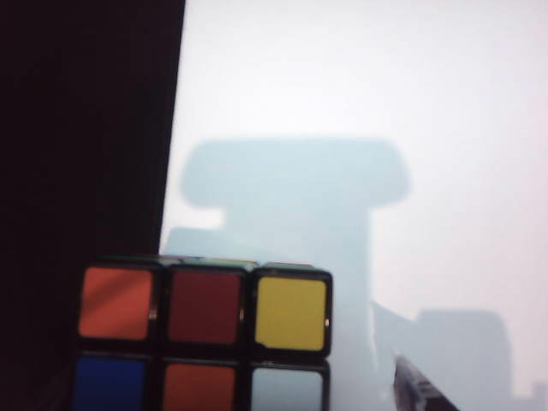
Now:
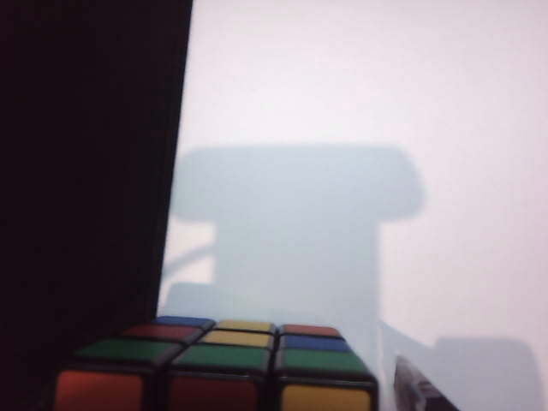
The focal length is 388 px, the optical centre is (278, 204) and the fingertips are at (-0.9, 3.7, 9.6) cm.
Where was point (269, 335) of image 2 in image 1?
[253, 263]
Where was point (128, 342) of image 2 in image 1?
[138, 257]
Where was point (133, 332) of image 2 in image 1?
[141, 255]
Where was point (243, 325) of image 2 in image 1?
[233, 258]
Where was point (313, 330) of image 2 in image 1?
[293, 264]
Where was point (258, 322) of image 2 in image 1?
[245, 258]
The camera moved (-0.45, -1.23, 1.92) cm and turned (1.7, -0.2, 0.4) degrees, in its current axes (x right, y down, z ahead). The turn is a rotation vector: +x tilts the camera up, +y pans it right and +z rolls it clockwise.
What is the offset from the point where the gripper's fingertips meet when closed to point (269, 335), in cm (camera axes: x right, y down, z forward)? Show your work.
Match in image 1: (253, 263)
Lens distortion: small
Without the rotation = (253, 263) rotated by (-1.7, 0.2, -0.4) degrees = (255, 275)
Disparity in y = 275 - 335 = -60 px
Pixels from centre = 275 - 204 = 71 px
Depth = (focal length × move down - pixels from centre × move ahead) / disparity = (388 × (-1.23) - 71 × 1.92) / (-60) = (-477.24 - 136.32) / (-60) = -613.56 / (-60) = 10.2 cm
Right of the camera = (x - centre x) × depth / focal length = (269 - 278) × 10.2 / 388 = -0.2 cm
Down from the camera = (y - centre y) × depth / focal length = (335 - 204) × 10.2 / 388 = 3.4 cm
From the fingertips = (right, down, depth) - fingertips = (-0.2, 3.4, 10.2) - (-0.9, 3.7, 9.6) = (0.7, -0.3, 0.6) cm
If I closed now, would that point be between the fingertips? maybe
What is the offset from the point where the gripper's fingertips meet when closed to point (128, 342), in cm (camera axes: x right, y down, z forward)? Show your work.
Match in image 1: (138, 257)
Lens distortion: small
Without the rotation = (138, 257) rotated by (-1.7, 0.2, -0.4) degrees = (139, 270)
Disparity in y = 270 - 342 = -72 px
Pixels from centre = 270 - 204 = 66 px
Depth = (focal length × move down - pixels from centre × move ahead) / disparity = (388 × (-1.23) - 66 × 1.92) / (-72) = (-477.24 - 126.72) / (-72) = -603.96 / (-72) = 8.4 cm
Right of the camera = (x - centre x) × depth / focal length = (128 - 278) × 8.4 / 388 = -3.2 cm
Down from the camera = (y - centre y) × depth / focal length = (342 - 204) × 8.4 / 388 = 3.0 cm
From the fingertips = (right, down, depth) - fingertips = (-3.2, 3.0, 8.4) - (-0.9, 3.7, 9.6) = (-2.3, -0.7, -1.2) cm
If I closed now, would that point be between the fingertips? maybe
